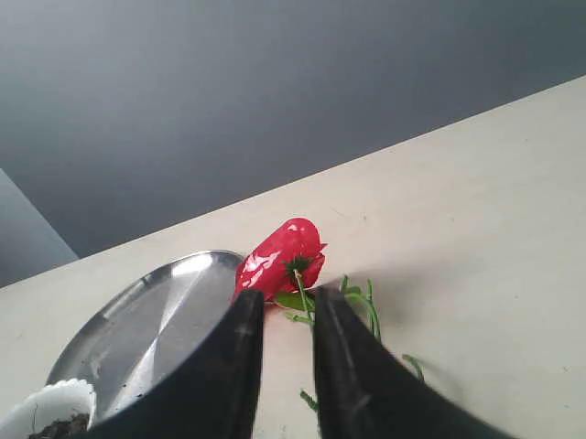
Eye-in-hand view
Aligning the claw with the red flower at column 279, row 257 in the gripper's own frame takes 0.7 cm left and 10.9 cm down.
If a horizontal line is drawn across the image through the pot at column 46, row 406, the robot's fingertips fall above it.
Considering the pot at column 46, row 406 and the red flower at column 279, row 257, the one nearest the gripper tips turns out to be the red flower.
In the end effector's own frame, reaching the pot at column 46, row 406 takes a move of 19.6 cm left, 21.2 cm down and 18.7 cm forward.
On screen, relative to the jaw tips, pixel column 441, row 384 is lower.
